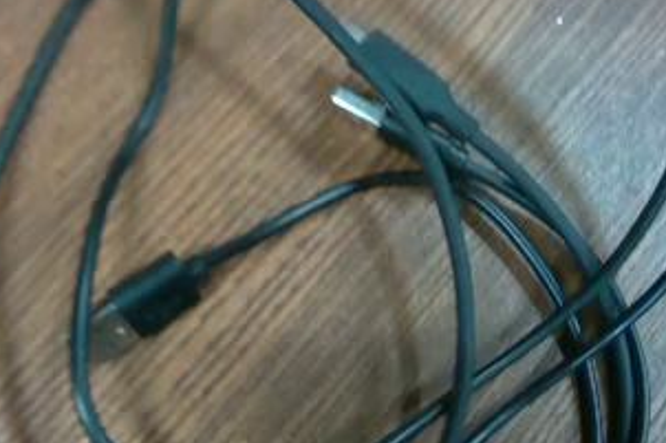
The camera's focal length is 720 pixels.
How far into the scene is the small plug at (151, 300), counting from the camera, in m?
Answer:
0.151 meters
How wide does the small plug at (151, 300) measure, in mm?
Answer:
13 millimeters
